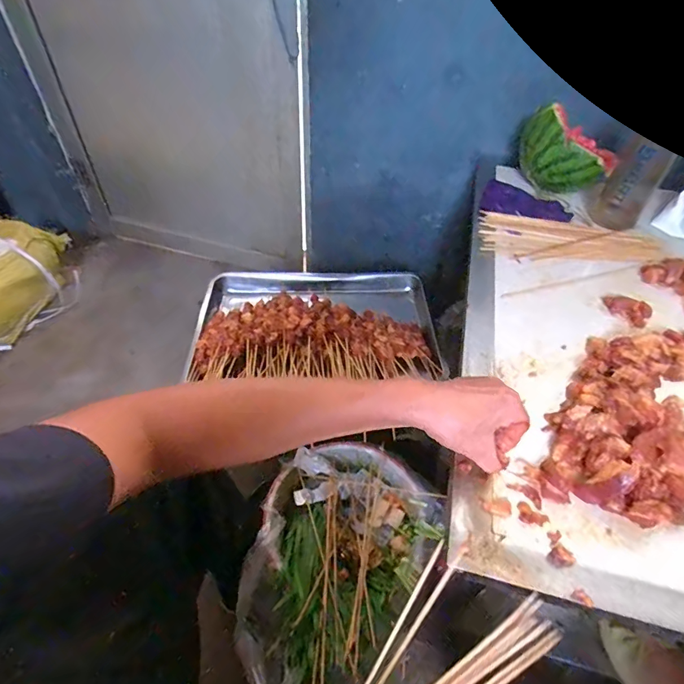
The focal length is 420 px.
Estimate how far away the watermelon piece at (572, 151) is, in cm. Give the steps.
Edges: (531, 115), (603, 180)
Physical size: about 17.4 cm
Size in the image = sqrt((603 - 531)^2 + (180 - 115)^2) = 97 px
Distance from the camera = focal length * physical size / size in the image = 420 * 17.4 / 97 = 75.3 cm
